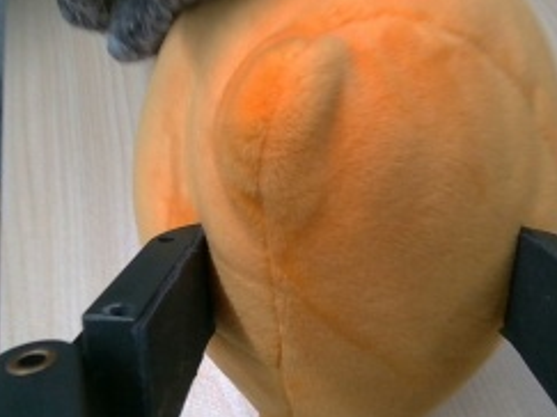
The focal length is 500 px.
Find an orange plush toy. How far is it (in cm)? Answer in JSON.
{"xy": [349, 138], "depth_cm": 7.3}
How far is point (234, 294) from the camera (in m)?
0.084
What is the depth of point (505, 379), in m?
0.158
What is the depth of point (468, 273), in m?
0.086
